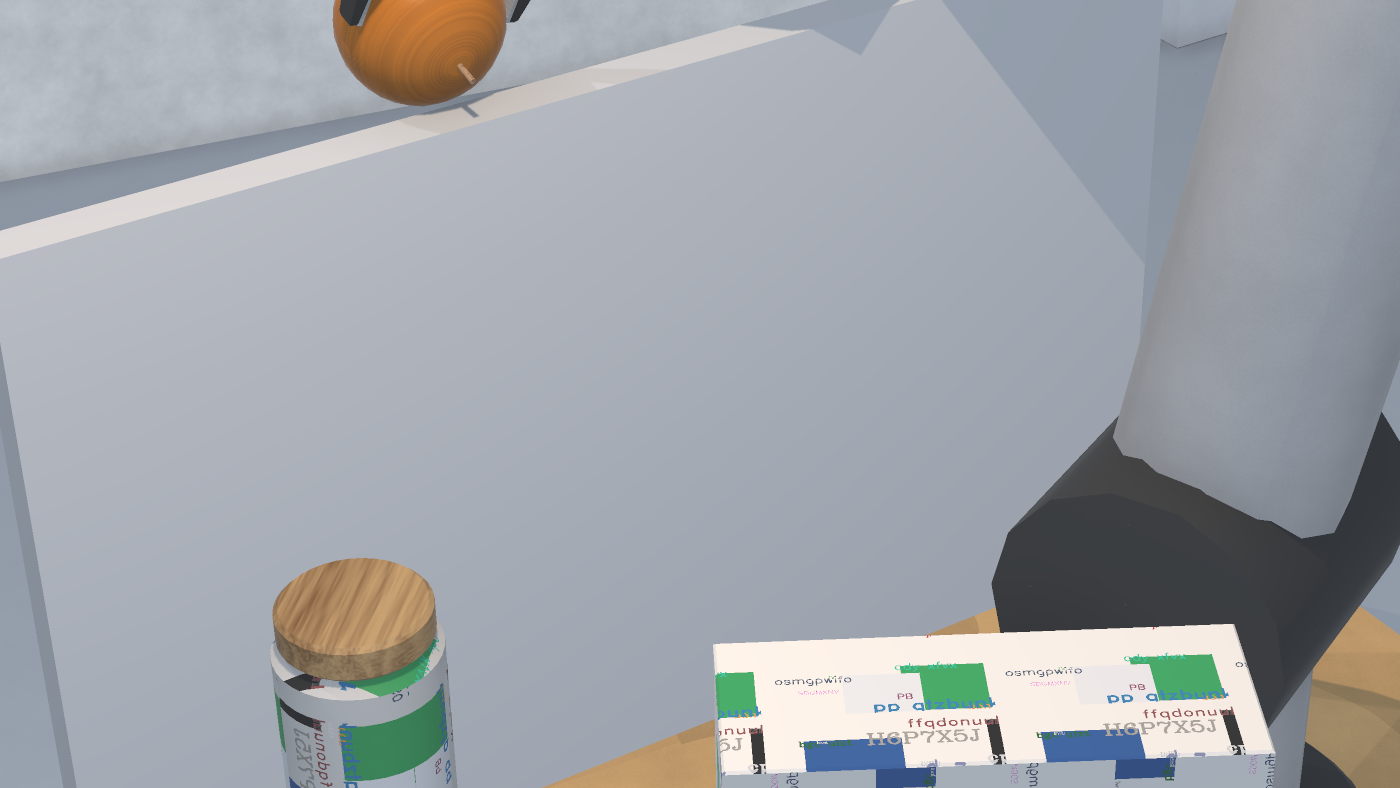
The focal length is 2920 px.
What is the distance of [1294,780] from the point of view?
1.07 m

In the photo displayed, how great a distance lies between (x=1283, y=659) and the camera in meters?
0.97

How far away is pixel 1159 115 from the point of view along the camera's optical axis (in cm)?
364.0

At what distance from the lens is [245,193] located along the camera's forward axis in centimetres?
108.2

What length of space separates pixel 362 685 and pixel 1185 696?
31.3 centimetres

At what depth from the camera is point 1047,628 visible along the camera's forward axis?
1019mm

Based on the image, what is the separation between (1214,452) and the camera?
0.97m

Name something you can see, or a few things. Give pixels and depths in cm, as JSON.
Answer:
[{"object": "jar", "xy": [362, 679], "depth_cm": 102.6}]

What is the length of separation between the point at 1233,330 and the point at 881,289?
13.75 inches

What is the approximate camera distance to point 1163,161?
3.54 m

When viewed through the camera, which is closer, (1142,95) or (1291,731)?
(1291,731)

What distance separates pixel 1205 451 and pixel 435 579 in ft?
1.24

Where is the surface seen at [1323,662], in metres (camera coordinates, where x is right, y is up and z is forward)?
(0.265, -0.114, 1.240)

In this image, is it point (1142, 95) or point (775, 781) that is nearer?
point (775, 781)

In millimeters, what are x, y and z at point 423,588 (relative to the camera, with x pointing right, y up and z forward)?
(-99, -70, 1049)

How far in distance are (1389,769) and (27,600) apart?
1.88 metres

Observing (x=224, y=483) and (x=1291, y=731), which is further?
(x=224, y=483)

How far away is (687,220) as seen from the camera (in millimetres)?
1200
